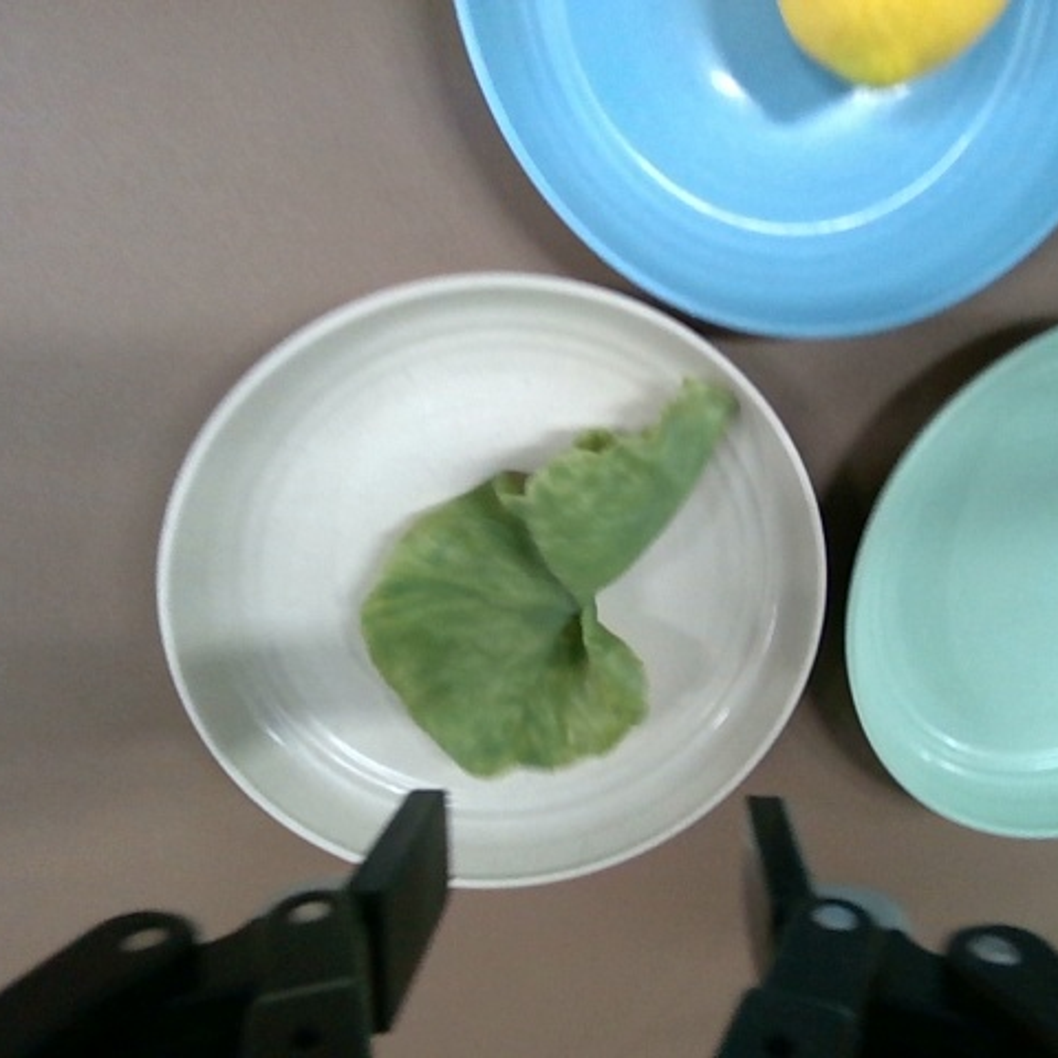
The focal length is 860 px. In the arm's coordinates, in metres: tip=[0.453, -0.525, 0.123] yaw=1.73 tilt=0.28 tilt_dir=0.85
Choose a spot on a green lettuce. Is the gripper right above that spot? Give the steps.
Green lettuce: at (532, 609)
Spot straight below the gripper: (550, 629)
Offset right in the image ~ -0.006 m
Offset up in the image ~ 0.008 m
Image right, in the arm's axes = (cos(yaw), sin(yaw)) = (cos(1.73), sin(1.73)) = (-0.159, 0.987)
Image up, in the arm's axes = (-sin(yaw), cos(yaw)) = (-0.987, -0.159)
Move = offset right * image right + offset up * image up = -0.006 * (-0.159, 0.987) + 0.008 * (-0.987, -0.159) = (-0.007, -0.007) m
Target = tip + move = (0.453, -0.525) + (-0.007, -0.007) = (0.446, -0.532) m
Distance to move = sqrt((-0.007)**2 + (-0.007)**2) = 0.010 m
Lined up (within 0.02 m)? 0.010 < 0.02, so yes
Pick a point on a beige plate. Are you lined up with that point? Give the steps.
Beige plate: at (314, 505)
Spot straight below the gripper: (550, 629)
Offset right in the image ~ -0.068 m
Offset up in the image ~ 0.044 m
Image right, in the arm's axes = (cos(yaw), sin(yaw)) = (cos(1.73), sin(1.73)) = (-0.159, 0.987)
Image up, in the arm's axes = (-sin(yaw), cos(yaw)) = (-0.987, -0.159)
Move = offset right * image right + offset up * image up = -0.068 * (-0.159, 0.987) + 0.044 * (-0.987, -0.159) = (-0.033, -0.074) m
Target = tip + move = (0.453, -0.525) + (-0.033, -0.074) = (0.420, -0.599) m
Distance to move = sqrt((-0.033)**2 + (-0.074)**2) = 0.081 m
Lined up (within 0.02 m)? 0.081 >= 0.02, so no
